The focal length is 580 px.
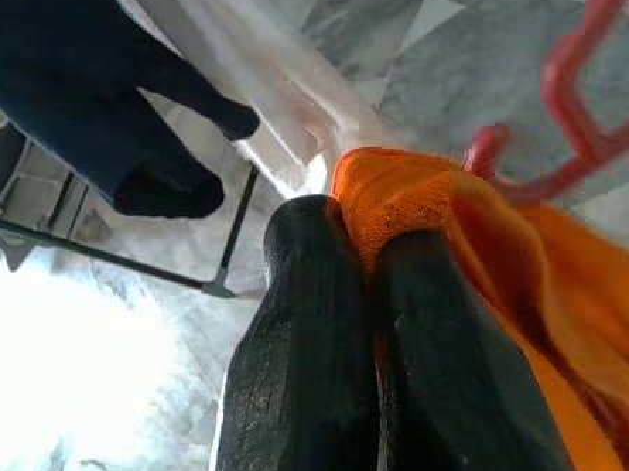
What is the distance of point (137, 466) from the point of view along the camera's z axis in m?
1.15

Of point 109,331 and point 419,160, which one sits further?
point 109,331

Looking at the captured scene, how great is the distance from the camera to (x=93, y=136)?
446 millimetres

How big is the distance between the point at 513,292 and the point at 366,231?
4.0cm

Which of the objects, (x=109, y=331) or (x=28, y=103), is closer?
(x=28, y=103)

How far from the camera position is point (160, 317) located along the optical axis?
1250 millimetres

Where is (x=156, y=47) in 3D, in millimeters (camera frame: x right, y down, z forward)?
(-151, -179, 527)

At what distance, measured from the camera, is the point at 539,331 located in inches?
4.15

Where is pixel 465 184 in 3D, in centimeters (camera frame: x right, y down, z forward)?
(2.3, -0.8, 8.7)

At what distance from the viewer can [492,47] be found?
3.143ft

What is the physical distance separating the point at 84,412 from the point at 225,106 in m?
0.98

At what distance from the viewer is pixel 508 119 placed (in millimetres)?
899

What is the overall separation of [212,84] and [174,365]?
74.7cm

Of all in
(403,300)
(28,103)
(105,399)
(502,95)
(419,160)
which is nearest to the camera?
(403,300)

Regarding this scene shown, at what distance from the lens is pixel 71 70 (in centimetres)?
46.0

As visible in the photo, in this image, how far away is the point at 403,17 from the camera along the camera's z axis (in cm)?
110.2

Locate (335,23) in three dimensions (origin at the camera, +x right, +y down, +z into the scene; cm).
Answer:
(4.6, -46.7, 121.8)

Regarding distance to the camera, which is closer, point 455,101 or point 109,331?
point 455,101

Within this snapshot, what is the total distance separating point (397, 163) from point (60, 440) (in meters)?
1.45

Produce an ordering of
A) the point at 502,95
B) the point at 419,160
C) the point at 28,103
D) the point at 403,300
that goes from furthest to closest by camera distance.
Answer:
the point at 502,95
the point at 28,103
the point at 419,160
the point at 403,300

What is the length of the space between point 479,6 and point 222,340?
2.590 feet

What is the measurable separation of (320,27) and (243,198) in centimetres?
42.9

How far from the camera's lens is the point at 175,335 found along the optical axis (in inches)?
47.37
